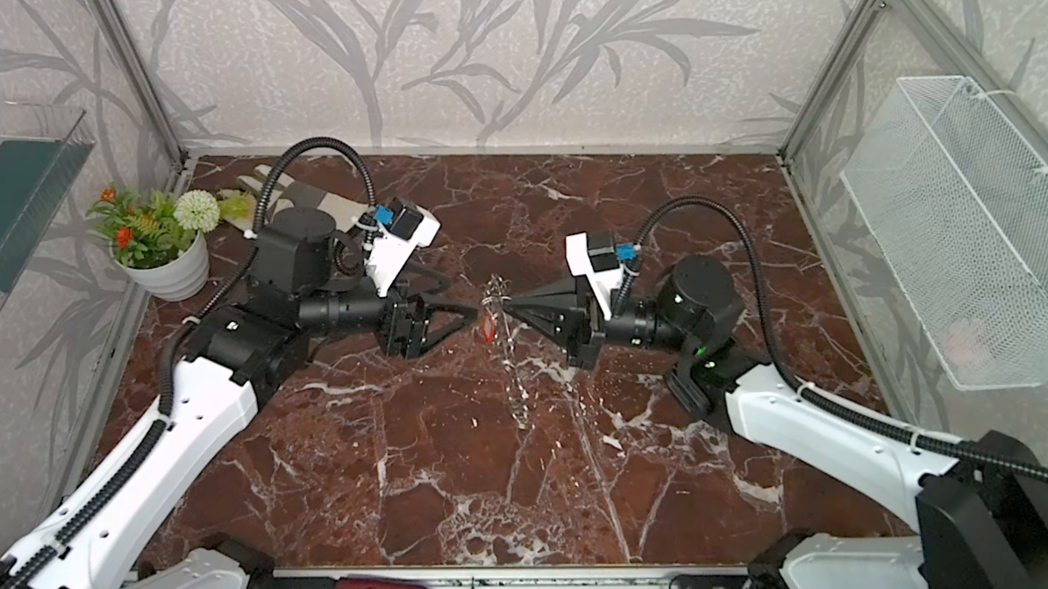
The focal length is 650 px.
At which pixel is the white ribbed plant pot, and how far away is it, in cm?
(177, 280), 97.4 cm
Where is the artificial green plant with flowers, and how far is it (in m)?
(149, 228), 0.884 m
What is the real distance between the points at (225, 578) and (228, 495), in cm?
24.1
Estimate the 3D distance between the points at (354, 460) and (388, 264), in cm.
38.0
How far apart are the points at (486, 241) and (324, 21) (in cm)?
45.5
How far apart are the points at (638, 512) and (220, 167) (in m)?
0.915
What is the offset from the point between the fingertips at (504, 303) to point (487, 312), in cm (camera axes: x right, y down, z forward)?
-1.9, 1.1, 0.6
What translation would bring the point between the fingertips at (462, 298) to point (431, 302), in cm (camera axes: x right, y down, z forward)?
-3.0, -0.6, -7.7
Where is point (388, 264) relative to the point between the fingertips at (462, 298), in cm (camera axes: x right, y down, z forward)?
-7.3, -4.3, -7.2
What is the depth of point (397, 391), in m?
0.936
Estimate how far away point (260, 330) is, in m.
0.545
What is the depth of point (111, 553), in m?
0.418
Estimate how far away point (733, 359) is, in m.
0.640
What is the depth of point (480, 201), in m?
1.171
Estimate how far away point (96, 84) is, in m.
1.028
